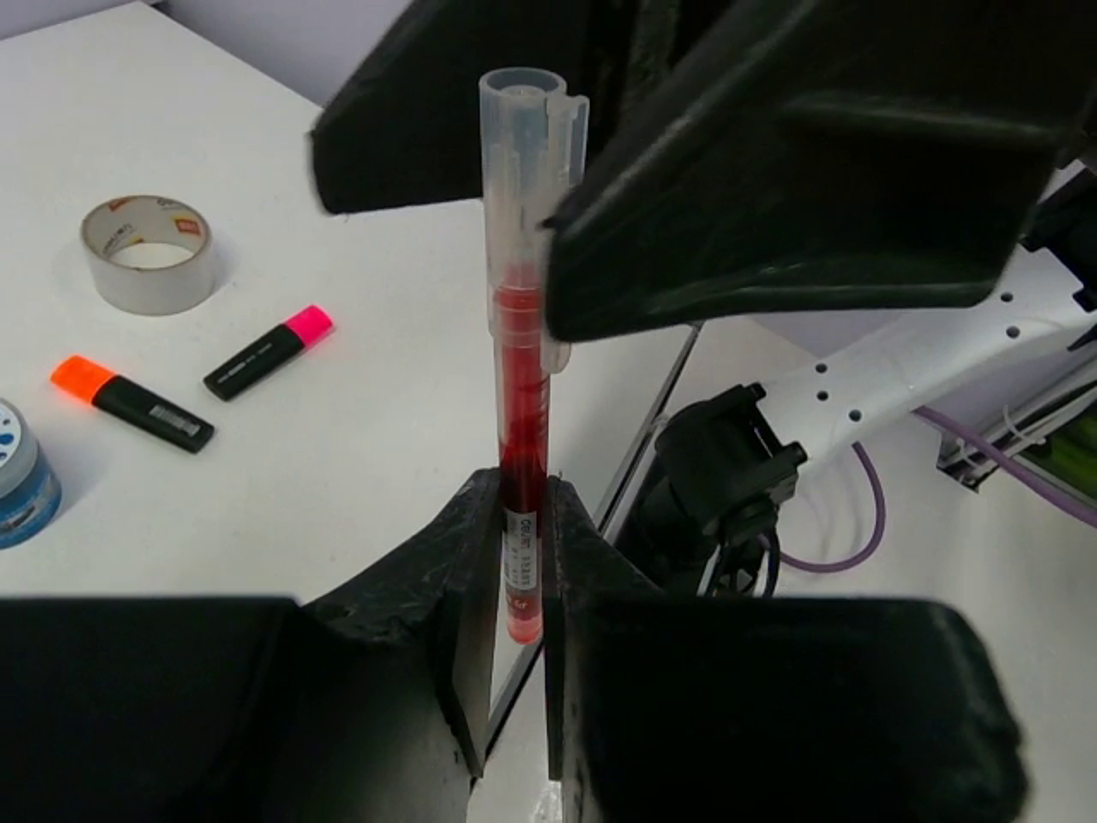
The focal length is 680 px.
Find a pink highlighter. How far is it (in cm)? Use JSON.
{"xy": [295, 335], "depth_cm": 51.2}
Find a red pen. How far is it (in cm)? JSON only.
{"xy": [532, 124], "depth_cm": 9.0}
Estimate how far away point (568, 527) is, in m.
0.109
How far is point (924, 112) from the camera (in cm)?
8.6
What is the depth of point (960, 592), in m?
0.587
